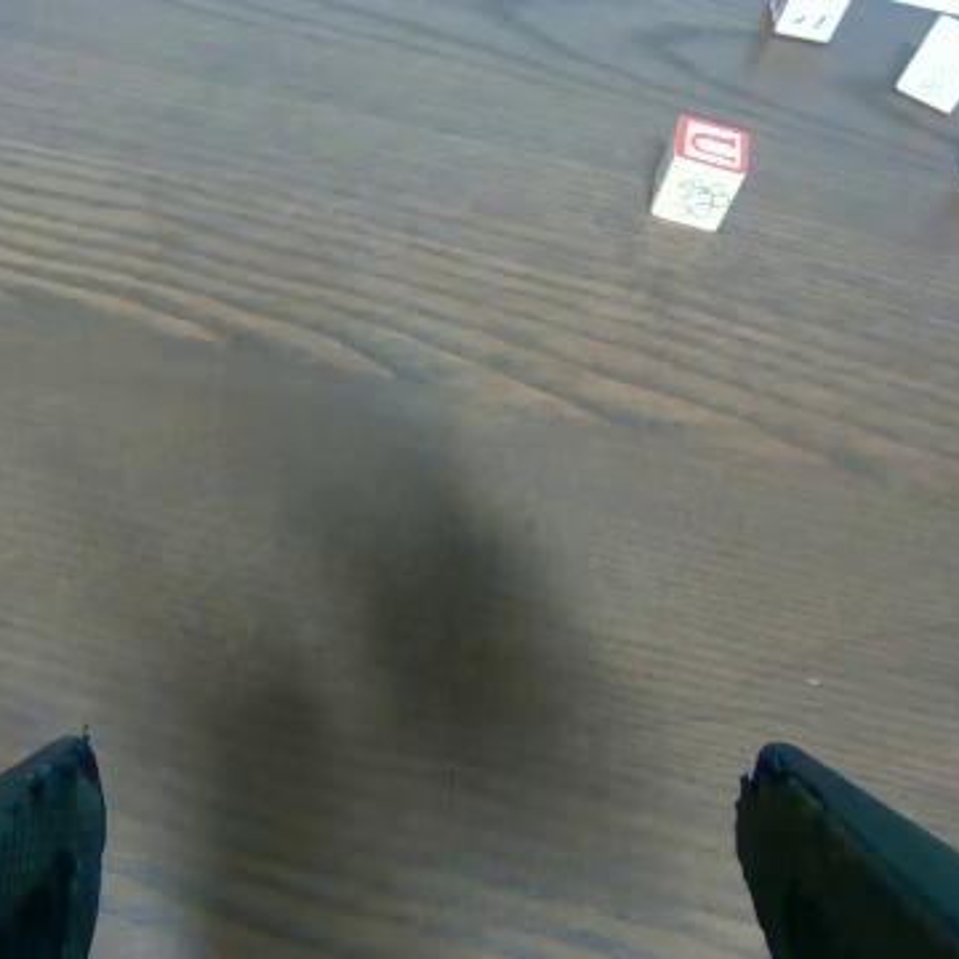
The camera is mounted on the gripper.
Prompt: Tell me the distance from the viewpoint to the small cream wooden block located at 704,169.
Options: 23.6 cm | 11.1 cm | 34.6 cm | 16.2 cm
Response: 34.6 cm

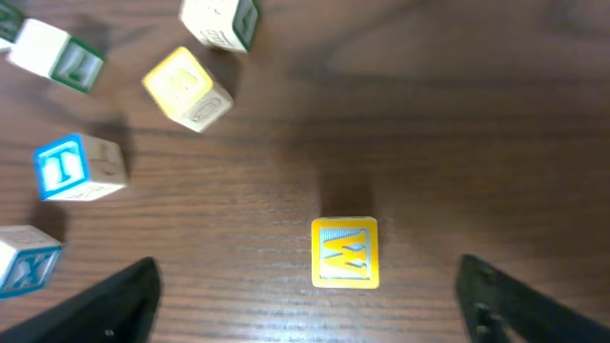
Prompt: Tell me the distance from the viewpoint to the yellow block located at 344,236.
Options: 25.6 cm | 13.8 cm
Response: 13.8 cm

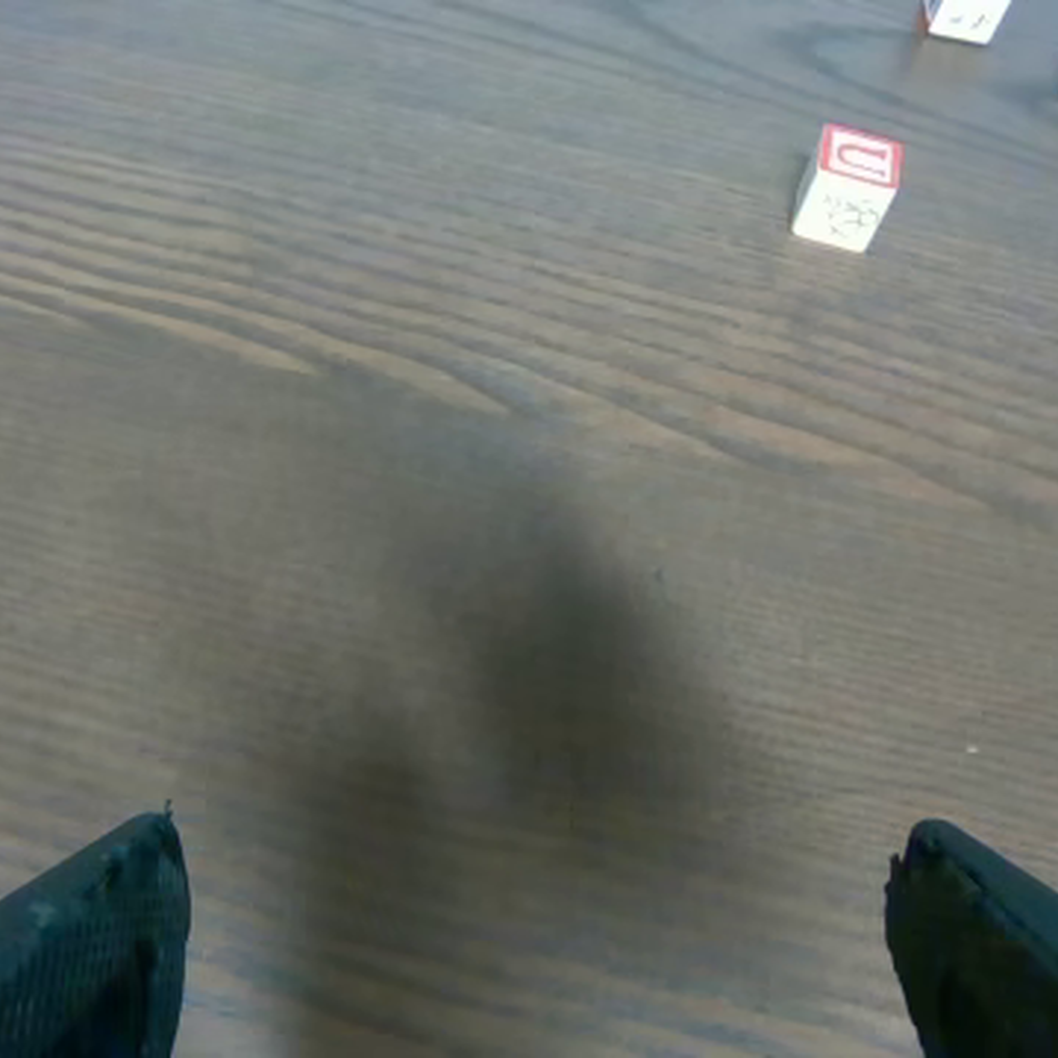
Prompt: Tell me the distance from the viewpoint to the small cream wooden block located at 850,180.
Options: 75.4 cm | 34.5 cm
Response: 34.5 cm

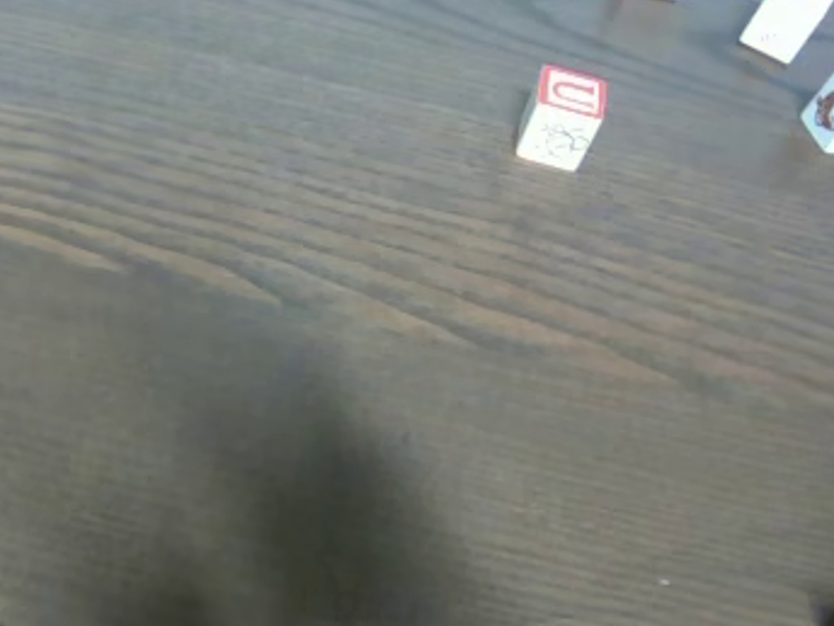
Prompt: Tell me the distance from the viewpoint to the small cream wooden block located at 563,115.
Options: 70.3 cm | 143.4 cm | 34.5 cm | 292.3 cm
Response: 34.5 cm

